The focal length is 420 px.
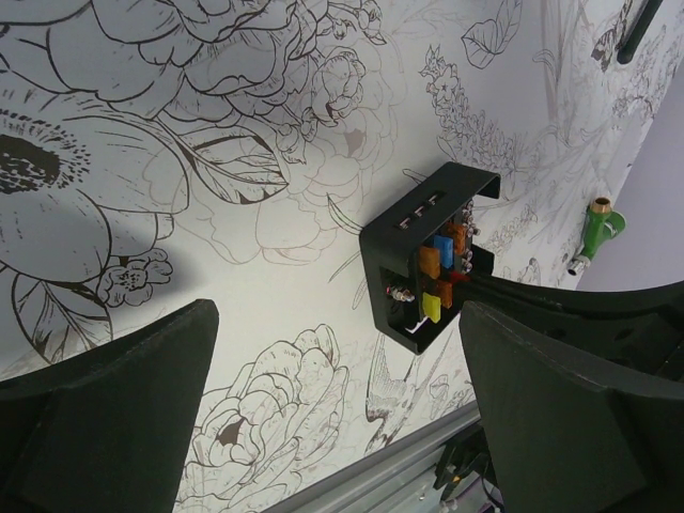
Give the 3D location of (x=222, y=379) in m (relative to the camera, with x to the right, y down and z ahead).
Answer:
(-0.054, 0.055, 0.190)

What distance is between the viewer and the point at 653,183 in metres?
0.679

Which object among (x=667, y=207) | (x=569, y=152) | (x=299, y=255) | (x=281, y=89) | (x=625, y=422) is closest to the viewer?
(x=625, y=422)

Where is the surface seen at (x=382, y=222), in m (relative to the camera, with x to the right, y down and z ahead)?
(0.021, -0.019, 0.221)

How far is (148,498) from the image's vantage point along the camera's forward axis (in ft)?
0.320

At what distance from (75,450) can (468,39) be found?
24.5 cm

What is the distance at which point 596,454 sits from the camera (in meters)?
0.070

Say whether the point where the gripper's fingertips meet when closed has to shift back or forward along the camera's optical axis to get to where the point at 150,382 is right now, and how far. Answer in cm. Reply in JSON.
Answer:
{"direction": "back", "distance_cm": 5.1}

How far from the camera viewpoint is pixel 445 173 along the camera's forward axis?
0.245 metres

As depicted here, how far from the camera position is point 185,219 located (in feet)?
0.483

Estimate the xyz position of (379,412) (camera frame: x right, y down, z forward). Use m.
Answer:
(0.029, 0.120, 0.326)

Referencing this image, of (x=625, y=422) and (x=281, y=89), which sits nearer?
(x=625, y=422)

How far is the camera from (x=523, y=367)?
0.323ft

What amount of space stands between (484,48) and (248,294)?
0.194 meters

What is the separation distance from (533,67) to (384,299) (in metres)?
0.202

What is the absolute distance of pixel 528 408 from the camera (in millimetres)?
96

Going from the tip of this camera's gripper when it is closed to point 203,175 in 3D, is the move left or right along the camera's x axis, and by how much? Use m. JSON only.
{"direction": "left", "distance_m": 0.042}

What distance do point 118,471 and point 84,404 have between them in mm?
21

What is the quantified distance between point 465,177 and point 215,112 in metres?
0.150

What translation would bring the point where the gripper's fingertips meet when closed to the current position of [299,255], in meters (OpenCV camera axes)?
(-0.014, -0.019, 0.046)

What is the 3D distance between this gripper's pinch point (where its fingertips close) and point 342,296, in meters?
0.082

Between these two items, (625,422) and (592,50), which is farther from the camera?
(592,50)

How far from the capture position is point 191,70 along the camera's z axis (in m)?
0.129

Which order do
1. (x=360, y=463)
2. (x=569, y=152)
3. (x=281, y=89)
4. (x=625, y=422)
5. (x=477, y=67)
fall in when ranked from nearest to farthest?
(x=625, y=422) < (x=281, y=89) < (x=477, y=67) < (x=360, y=463) < (x=569, y=152)

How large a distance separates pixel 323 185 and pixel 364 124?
35 millimetres

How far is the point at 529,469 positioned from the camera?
9.6cm

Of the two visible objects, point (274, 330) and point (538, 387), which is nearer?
point (538, 387)
